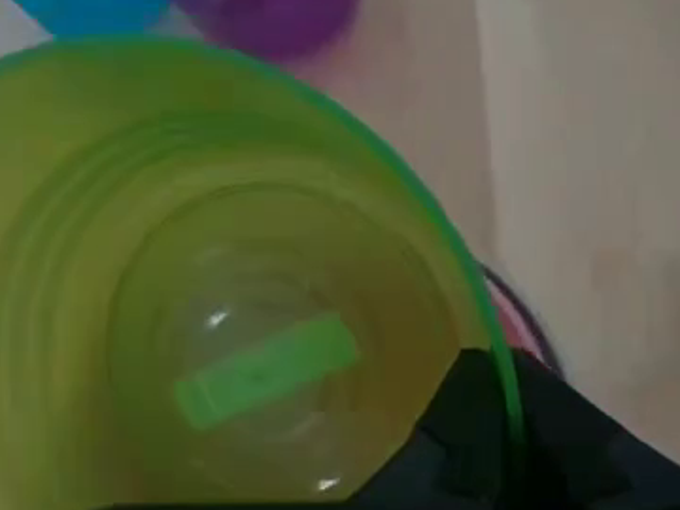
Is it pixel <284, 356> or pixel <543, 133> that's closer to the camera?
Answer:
Pixel <284, 356>.
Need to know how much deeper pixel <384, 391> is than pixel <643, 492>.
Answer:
~9.6 cm.
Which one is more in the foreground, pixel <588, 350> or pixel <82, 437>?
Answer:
Pixel <82, 437>.
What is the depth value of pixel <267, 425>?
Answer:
~15.7 cm.
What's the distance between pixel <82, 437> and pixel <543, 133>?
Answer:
~25.7 cm.
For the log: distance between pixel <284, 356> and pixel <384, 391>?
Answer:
~2.7 cm.
